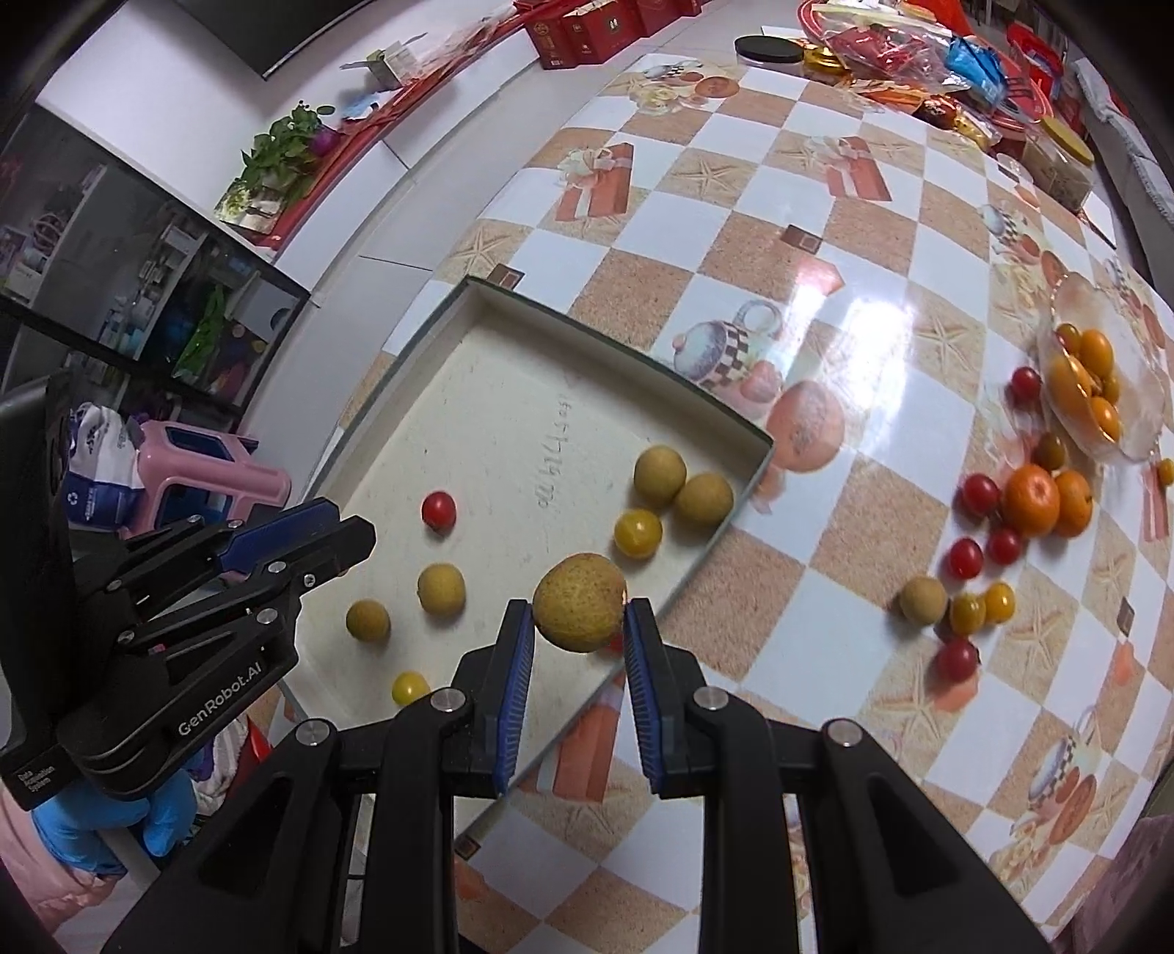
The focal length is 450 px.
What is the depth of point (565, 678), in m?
0.22
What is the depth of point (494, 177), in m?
1.14
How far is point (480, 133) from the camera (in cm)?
123.5
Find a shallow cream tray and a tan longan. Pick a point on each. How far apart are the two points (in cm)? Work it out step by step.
Shallow cream tray: pixel (513, 301), depth ~ 24.7 cm
Tan longan: pixel (579, 601), depth ~ 11.1 cm
Gap in the image plane ~ 14.8 cm
Depth gap = 24.7 - 11.1 = 13.6 cm
Straight-line distance = sqrt(gap in the image plane**2 + depth gap**2) = sqrt(14.8**2 + 13.6**2) = 20.1 cm
